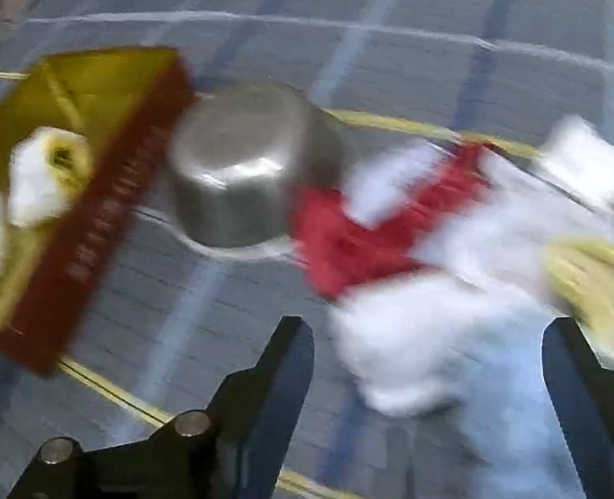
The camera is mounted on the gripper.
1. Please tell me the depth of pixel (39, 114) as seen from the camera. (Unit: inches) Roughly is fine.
I'd estimate 16 inches.
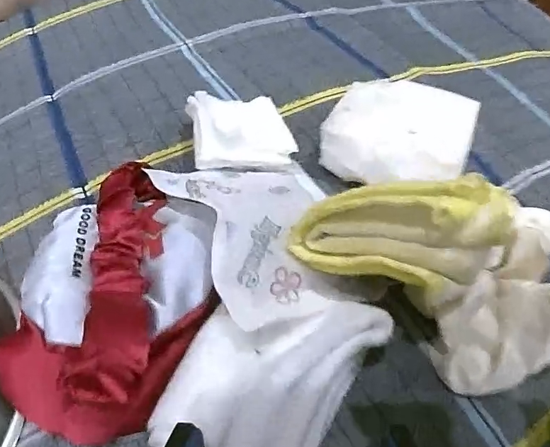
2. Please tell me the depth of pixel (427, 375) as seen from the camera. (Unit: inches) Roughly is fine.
I'd estimate 6 inches.
